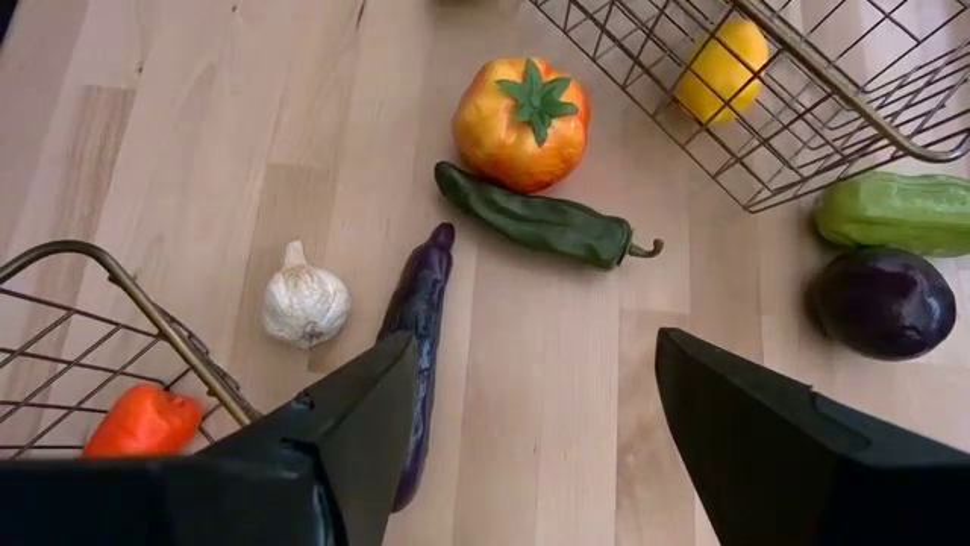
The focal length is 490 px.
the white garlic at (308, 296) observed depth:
26.0 cm.
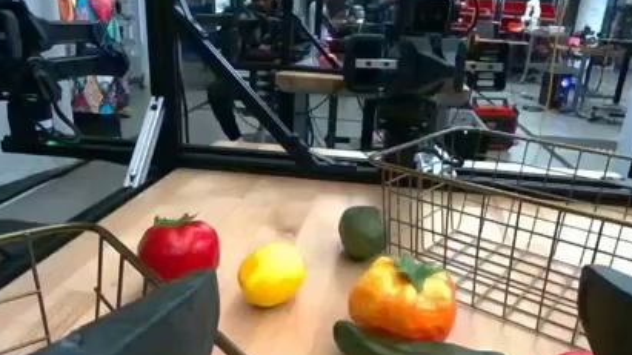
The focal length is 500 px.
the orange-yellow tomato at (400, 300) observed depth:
37.7 cm.
